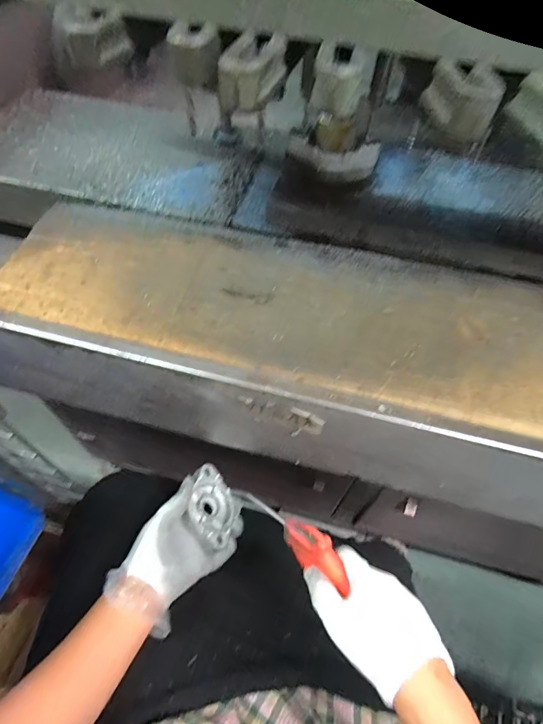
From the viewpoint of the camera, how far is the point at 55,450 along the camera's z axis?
1.093m

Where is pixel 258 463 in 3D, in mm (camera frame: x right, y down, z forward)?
(-29, 228, 913)

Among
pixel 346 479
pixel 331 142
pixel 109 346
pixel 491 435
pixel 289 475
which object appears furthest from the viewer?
pixel 289 475

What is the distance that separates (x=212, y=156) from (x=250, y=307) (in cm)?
31.9

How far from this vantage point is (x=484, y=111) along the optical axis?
0.790ft

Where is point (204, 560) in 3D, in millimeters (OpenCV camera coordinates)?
(-82, 242, 496)

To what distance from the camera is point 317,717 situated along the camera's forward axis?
42.1 centimetres

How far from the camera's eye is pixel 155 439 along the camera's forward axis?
92.9cm

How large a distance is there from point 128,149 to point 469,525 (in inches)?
33.88

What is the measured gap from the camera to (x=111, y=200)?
0.542m

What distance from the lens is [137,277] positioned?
0.437 metres

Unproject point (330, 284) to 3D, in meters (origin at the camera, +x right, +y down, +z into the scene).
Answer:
(0.062, -0.081, 0.424)

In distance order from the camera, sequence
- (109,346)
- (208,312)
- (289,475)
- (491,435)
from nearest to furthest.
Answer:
(491,435), (109,346), (208,312), (289,475)

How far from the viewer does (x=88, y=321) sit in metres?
0.406

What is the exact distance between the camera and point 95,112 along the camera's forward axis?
0.672m

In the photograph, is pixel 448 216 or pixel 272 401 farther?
pixel 448 216

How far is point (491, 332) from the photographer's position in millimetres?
390

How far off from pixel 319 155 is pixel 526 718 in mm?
794

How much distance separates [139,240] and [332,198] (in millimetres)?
225

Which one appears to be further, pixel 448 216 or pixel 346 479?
pixel 346 479

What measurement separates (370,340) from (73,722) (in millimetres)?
413

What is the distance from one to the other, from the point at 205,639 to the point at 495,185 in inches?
24.38

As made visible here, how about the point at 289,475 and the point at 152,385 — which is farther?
the point at 289,475
